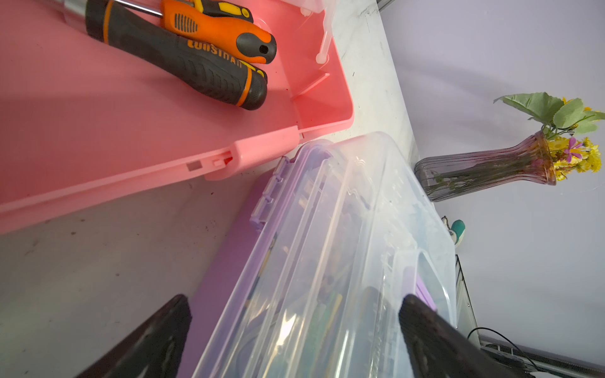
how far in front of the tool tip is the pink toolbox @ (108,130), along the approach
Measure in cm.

7.3 cm.

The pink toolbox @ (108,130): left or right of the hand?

Left.

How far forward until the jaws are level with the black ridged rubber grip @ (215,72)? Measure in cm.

11.6 cm.

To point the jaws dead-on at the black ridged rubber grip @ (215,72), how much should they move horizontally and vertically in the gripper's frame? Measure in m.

0.063 m left and 0.088 m up.

